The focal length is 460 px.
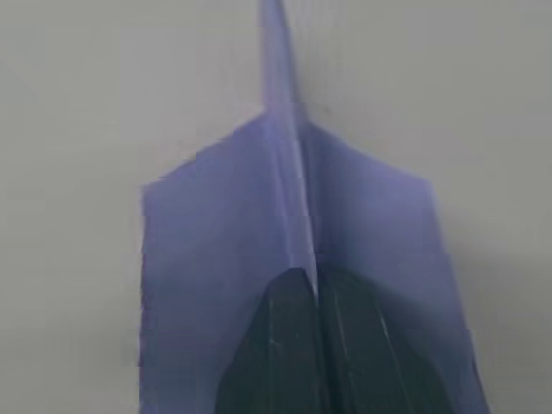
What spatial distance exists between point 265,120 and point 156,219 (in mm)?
39

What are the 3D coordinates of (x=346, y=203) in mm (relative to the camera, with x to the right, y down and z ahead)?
(17, -1, 111)

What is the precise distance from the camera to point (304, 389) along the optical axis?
0.060 metres

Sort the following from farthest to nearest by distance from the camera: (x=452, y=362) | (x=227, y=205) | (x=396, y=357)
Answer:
1. (x=227, y=205)
2. (x=452, y=362)
3. (x=396, y=357)

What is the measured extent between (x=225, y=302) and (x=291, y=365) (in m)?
0.037

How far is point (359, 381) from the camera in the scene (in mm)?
61

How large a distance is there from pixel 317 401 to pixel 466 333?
50 mm

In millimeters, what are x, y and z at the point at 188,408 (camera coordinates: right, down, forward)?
(-17, 39, 86)

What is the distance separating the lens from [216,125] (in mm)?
124

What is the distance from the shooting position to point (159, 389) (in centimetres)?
8.9

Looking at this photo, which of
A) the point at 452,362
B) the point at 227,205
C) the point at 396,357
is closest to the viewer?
the point at 396,357

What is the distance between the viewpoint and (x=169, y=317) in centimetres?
9.7

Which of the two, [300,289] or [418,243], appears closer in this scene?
[300,289]

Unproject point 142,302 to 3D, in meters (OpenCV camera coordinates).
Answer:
(-0.029, 0.021, 0.098)

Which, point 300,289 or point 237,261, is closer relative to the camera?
point 300,289

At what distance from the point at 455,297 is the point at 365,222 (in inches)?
1.03

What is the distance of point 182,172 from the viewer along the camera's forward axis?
116mm

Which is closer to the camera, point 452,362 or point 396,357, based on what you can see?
point 396,357

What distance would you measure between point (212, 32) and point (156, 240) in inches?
2.80

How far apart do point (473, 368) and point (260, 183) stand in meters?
0.063

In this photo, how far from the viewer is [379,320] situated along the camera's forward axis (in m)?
0.071

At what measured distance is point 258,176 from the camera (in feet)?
0.381

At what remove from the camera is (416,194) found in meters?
0.114
